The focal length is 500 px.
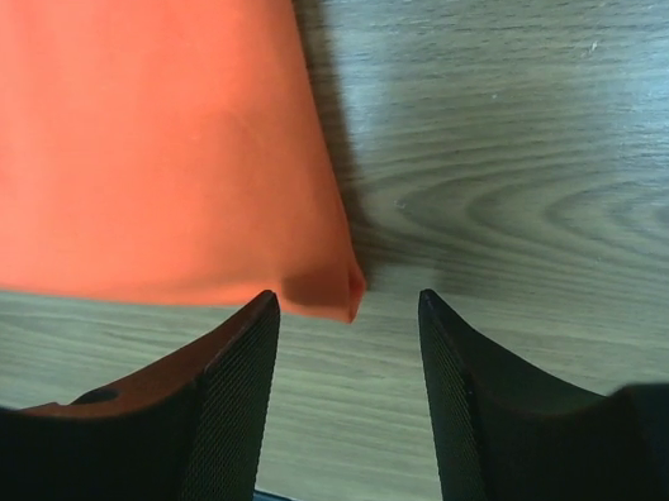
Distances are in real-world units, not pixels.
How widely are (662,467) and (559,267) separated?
0.364ft

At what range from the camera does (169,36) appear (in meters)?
0.133

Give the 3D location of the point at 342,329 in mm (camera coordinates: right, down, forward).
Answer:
(3, 28, 181)

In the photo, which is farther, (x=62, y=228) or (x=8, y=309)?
(x=8, y=309)

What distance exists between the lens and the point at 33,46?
150mm

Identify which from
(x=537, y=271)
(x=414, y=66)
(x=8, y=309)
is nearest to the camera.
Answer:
(x=414, y=66)

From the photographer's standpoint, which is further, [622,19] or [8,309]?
[8,309]

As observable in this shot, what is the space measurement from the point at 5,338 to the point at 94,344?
0.220ft

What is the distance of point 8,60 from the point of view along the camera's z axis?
0.517 feet

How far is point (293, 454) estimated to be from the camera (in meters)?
0.245

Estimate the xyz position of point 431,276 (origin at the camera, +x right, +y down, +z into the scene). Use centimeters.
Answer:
(3.0, 0.8, 15.3)

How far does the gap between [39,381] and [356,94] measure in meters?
0.268

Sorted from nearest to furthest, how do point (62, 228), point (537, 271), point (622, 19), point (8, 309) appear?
1. point (622, 19)
2. point (537, 271)
3. point (62, 228)
4. point (8, 309)

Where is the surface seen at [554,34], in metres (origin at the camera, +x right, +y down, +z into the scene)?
(0.048, -0.047, 0.103)

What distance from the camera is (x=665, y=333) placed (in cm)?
13.5

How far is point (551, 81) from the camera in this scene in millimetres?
109

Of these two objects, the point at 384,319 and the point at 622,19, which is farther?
the point at 384,319

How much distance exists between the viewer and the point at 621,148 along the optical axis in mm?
111

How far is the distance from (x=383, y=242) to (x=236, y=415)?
7.0cm

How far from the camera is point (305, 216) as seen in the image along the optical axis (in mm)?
146

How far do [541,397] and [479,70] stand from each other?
77 millimetres

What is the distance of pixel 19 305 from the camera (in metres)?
0.253

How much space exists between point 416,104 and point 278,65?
3.7 cm
